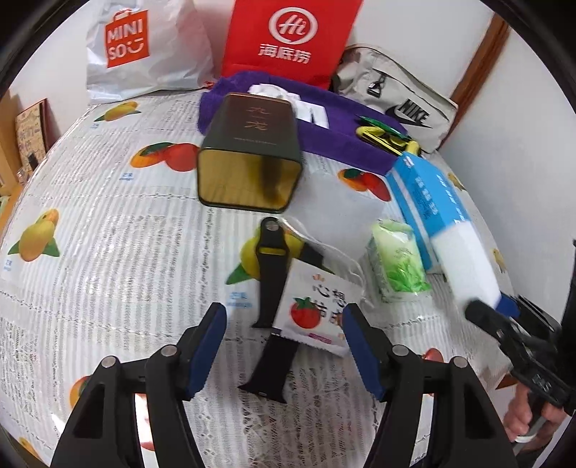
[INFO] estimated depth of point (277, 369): 5 in.
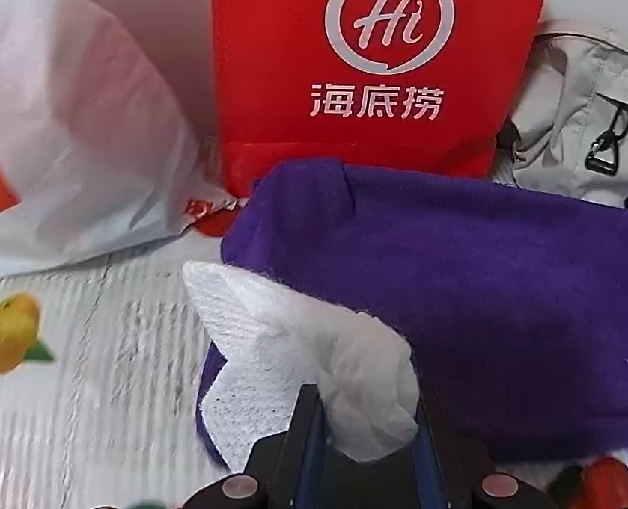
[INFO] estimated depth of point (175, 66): 14 in.
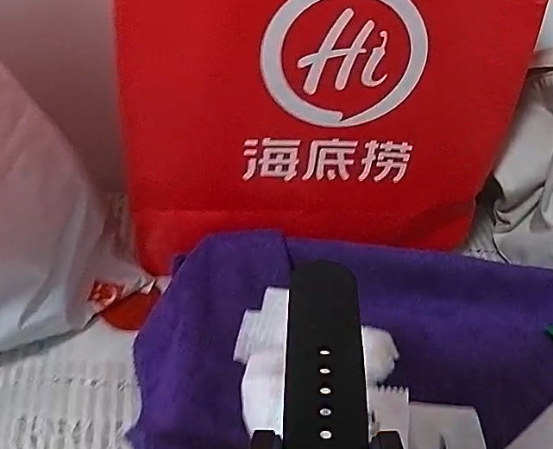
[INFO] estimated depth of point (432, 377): 12 in.
